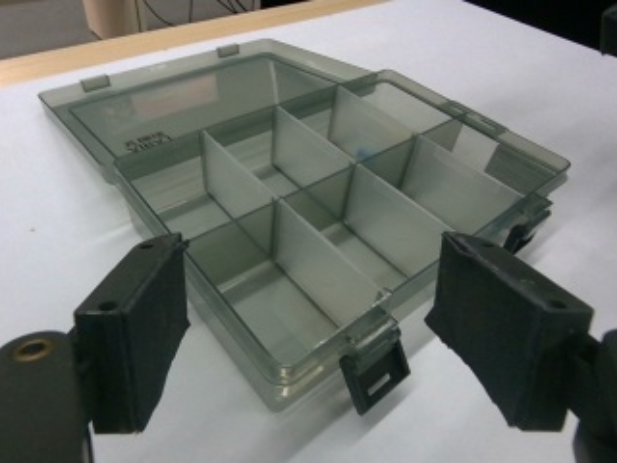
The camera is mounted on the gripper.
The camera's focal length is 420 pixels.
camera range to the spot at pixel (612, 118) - 377 mm.
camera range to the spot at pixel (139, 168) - 201 mm.
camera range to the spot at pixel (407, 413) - 167 mm.
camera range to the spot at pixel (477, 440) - 163 mm.
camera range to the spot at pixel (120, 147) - 253 mm.
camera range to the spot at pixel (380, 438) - 158 mm.
